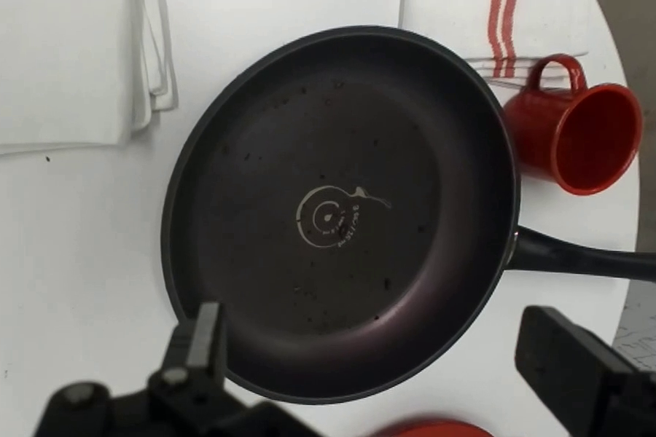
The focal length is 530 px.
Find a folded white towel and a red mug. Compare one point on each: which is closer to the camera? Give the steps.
Folded white towel: at (14, 72), depth ≈ 36.2 cm
Red mug: at (575, 138), depth ≈ 48.0 cm
Comparison: 36.2 < 48.0
Closer to the camera: folded white towel
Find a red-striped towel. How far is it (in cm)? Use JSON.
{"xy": [502, 36], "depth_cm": 46.6}
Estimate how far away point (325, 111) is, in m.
0.437
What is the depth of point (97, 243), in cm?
42.8
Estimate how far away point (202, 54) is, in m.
0.402
